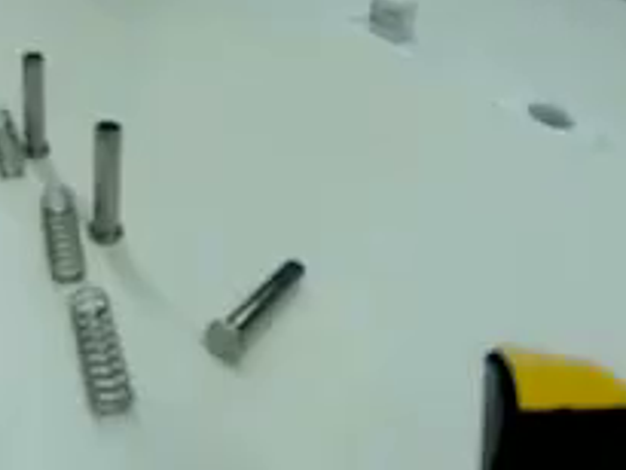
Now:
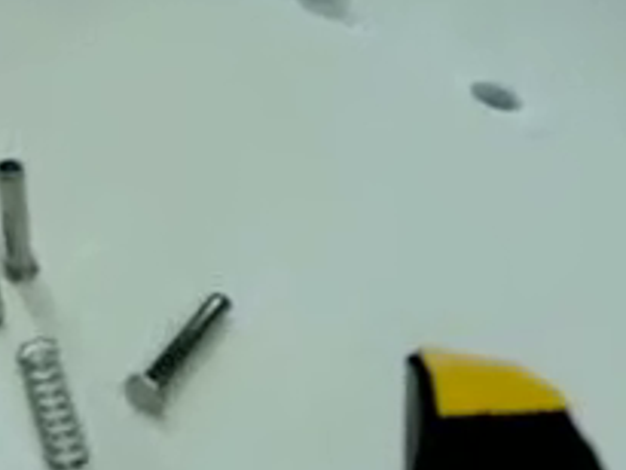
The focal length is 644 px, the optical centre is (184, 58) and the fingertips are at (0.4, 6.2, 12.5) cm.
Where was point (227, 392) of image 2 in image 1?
[298, 348]
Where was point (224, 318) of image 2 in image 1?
[297, 283]
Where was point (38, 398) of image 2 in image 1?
[85, 344]
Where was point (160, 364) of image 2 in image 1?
[242, 317]
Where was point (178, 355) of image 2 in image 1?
[257, 311]
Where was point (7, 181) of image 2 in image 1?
[104, 144]
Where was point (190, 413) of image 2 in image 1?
[263, 364]
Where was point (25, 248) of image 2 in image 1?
[113, 213]
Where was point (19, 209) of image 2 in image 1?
[113, 169]
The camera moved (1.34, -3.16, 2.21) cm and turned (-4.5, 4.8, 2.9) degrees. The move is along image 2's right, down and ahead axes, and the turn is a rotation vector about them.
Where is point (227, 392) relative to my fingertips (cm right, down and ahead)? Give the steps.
In image 1: (298, 348)
Lens distortion: too large to triangulate
Estimated depth: about 21.7 cm
Right of the camera: about 1.6 cm
Down from the camera: about 12.5 cm
From the fingertips = (right, down, depth) - fingertips = (1.6, 12.5, 21.7) - (0.4, 6.2, 12.5) = (1.2, 6.3, 9.2) cm
Between the fingers? no
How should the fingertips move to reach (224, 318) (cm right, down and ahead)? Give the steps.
In image 1: (297, 283)
Lens distortion: large, but it has little effect on this depth
Without the rotation = (297, 283) rotated by (4.5, -4.8, -2.9) degrees = (250, 221)
Disparity in y = 221 - 318 = -97 px
Pixels from centre = 221 - 58 = 163 px
Depth = (focal length * move down - pixels from centre * move ahead) / disparity = (644 * (-3.16) - 163 * 2.21) / (-97) = (-2035.04 - 360.23) / (-97) = -2395.27 / (-97) = 24.7 cm
Right of the camera: about 1.6 cm
Down from the camera: about 10.6 cm
From the fingertips = (right, down, depth) - fingertips = (1.6, 10.6, 24.7) - (0.4, 6.2, 12.5) = (1.2, 4.4, 12.2) cm
Between the fingers? no
